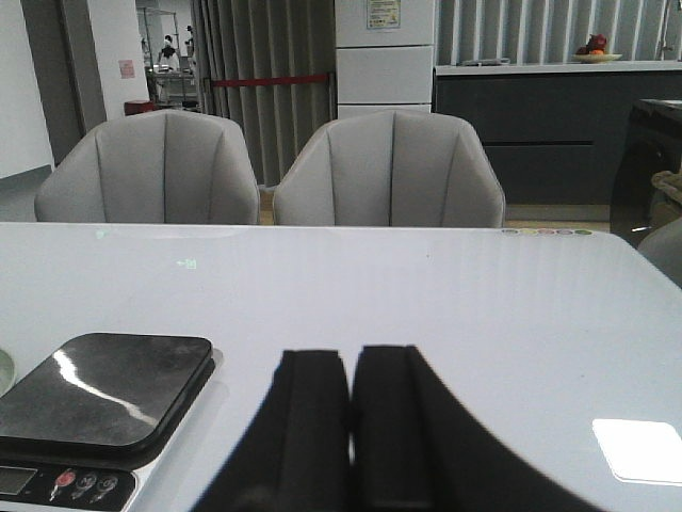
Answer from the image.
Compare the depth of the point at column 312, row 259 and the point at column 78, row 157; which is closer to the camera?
point at column 312, row 259

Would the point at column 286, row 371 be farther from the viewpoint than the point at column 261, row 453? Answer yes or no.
Yes

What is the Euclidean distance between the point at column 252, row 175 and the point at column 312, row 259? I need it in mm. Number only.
437

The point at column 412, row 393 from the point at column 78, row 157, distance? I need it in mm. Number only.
1244

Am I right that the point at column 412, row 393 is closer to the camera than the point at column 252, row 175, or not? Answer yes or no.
Yes

